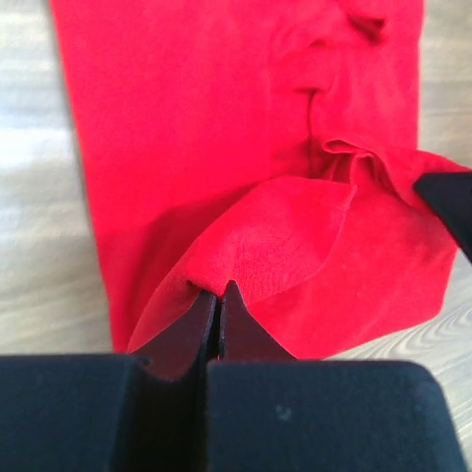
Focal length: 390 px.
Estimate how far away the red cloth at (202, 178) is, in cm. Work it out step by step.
True size: about 19.8 cm
Edge pixels: (87, 178), (415, 178)
Apparent size = 415 - 87 = 328 px
Distance = focal length * true size / apparent size = 390 * 19.8 / 328 = 23.5 cm
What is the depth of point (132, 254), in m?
0.21
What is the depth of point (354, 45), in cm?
25.5
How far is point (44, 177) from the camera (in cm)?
18.8
